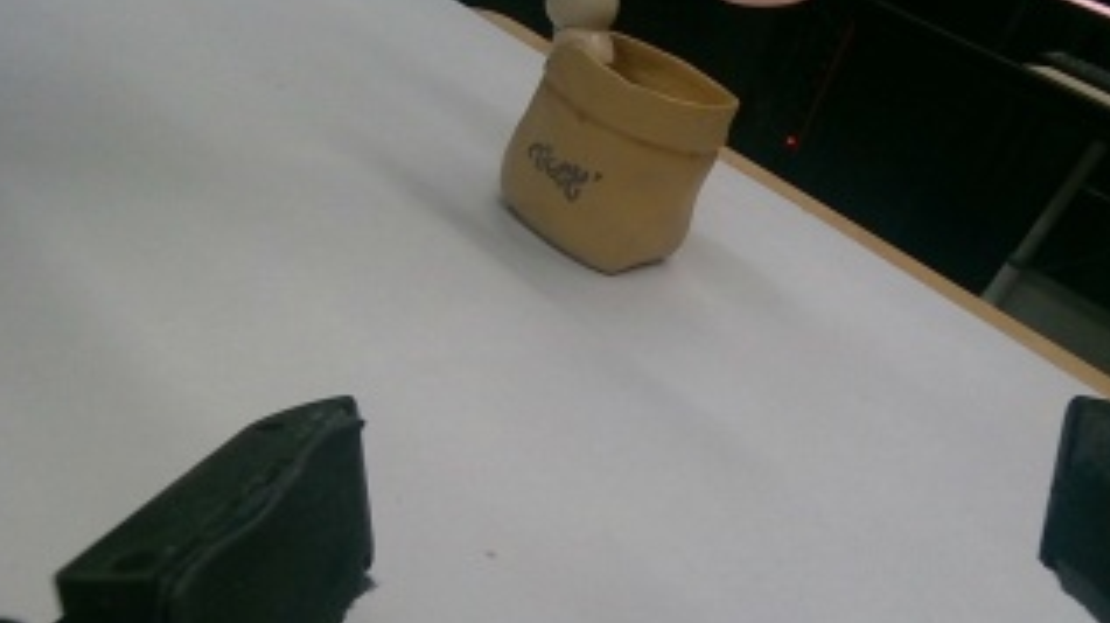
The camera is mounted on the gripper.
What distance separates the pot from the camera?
Around 29.3 centimeters.
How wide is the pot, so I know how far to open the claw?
Around 7.5 centimeters.
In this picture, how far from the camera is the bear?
Around 28.1 centimeters.
